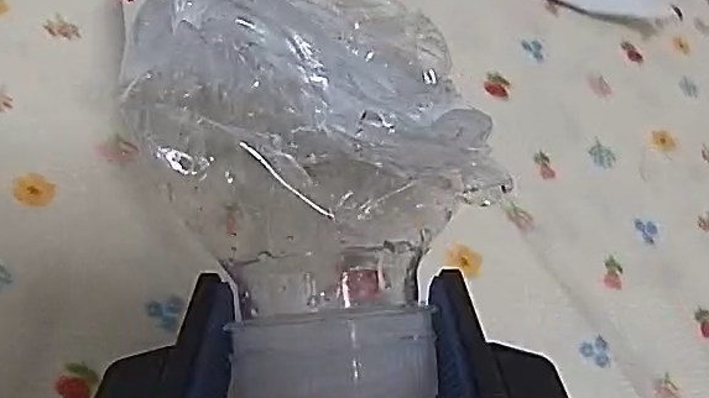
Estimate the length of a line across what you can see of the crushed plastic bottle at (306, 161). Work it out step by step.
Actual size ≈ 4.5 cm
Opposite edges: (177, 211), (460, 102)
Size in the image = √((460 - 177)² + (211 - 102)²) = 303 px
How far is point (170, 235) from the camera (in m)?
0.143
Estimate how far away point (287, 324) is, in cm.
10.4
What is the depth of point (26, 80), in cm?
15.4
